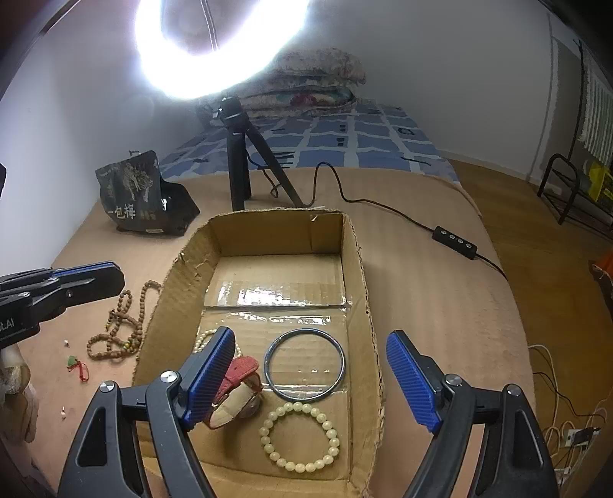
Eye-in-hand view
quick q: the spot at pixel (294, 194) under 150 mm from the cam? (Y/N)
N
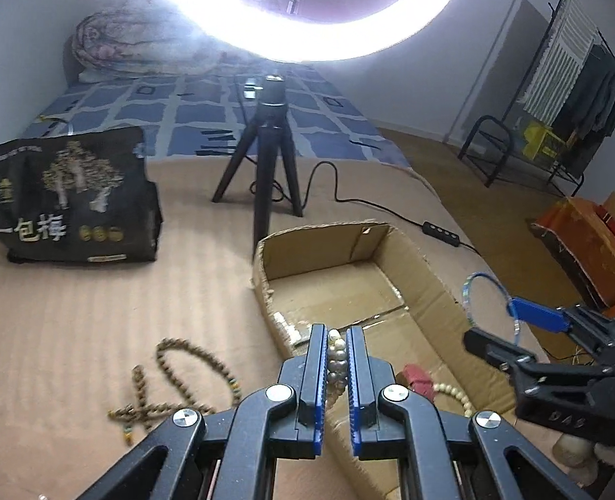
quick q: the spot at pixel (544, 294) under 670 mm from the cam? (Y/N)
N
